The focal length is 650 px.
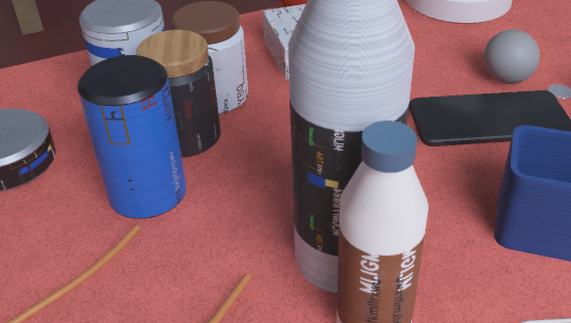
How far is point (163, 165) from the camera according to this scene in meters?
0.514

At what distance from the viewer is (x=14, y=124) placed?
591mm

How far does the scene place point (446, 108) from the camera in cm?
63.4

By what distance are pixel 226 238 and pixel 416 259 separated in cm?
18.3

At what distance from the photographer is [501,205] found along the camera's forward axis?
19.30 inches

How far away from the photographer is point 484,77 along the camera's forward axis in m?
0.689

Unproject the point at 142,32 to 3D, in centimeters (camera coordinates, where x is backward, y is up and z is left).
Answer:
(-57.9, 11.5, 12.7)

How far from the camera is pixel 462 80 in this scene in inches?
26.99

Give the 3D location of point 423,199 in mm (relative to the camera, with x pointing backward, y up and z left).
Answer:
(-371, -22, -79)

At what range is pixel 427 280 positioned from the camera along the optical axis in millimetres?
483

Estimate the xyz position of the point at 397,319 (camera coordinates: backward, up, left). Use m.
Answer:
(-0.417, -0.101, -0.072)

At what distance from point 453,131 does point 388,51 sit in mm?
271

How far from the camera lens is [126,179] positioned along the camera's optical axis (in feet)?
1.672

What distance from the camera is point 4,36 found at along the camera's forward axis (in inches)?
86.30

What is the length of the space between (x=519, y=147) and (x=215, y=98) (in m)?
0.266
